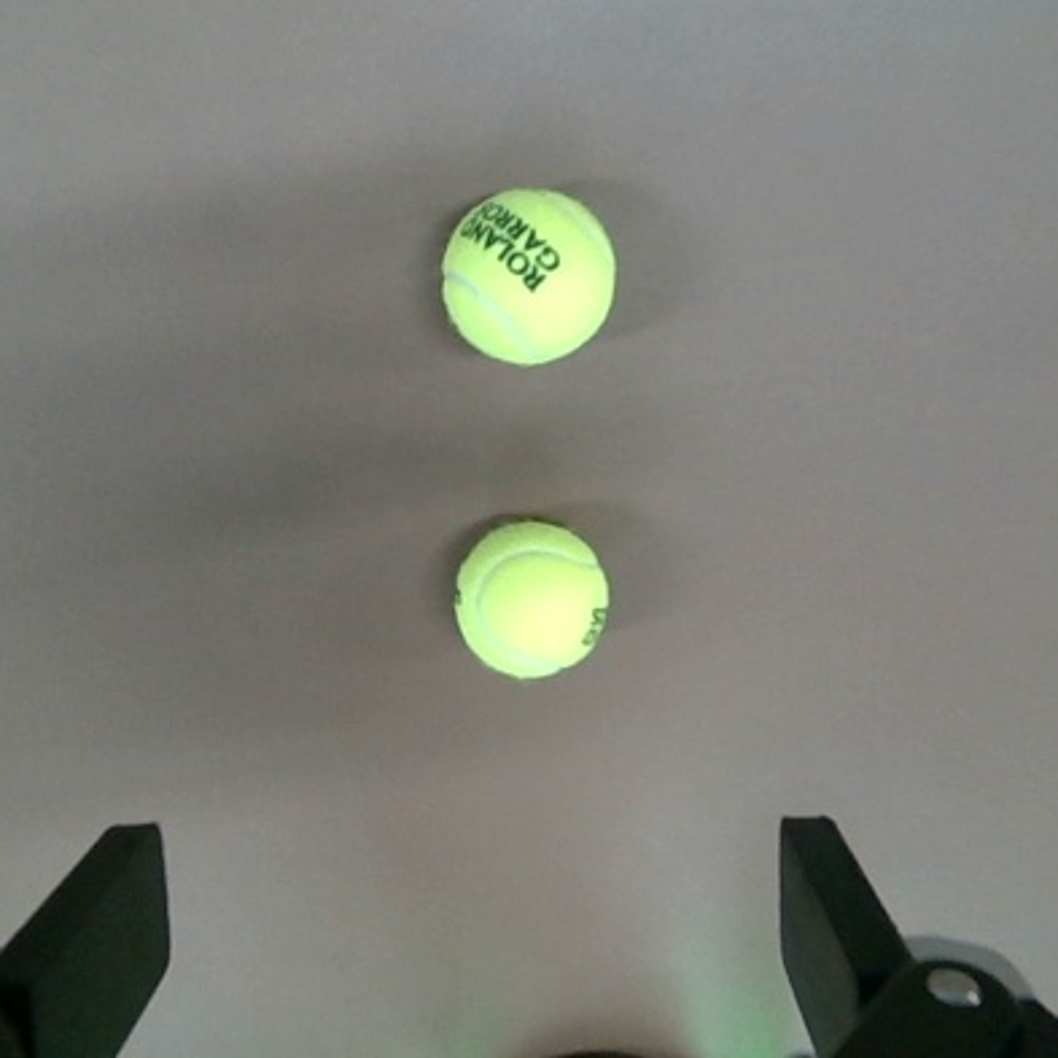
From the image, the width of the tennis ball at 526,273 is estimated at 0.065 m.
